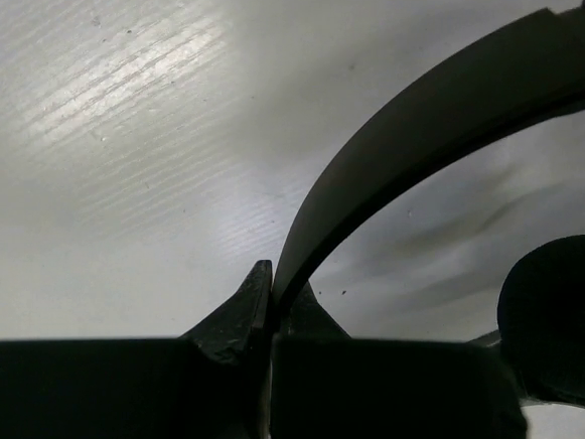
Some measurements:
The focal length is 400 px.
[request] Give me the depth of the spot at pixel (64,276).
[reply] 21.0 cm
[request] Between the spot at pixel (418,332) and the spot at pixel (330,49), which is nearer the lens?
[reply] The spot at pixel (330,49)
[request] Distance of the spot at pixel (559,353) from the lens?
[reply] 14.9 cm
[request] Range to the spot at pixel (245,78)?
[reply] 17.5 cm
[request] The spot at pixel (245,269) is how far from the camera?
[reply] 21.7 cm
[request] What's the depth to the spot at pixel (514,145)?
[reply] 19.8 cm
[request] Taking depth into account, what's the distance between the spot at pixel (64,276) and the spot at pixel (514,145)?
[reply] 24.4 cm
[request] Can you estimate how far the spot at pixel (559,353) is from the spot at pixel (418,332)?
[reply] 10.3 cm
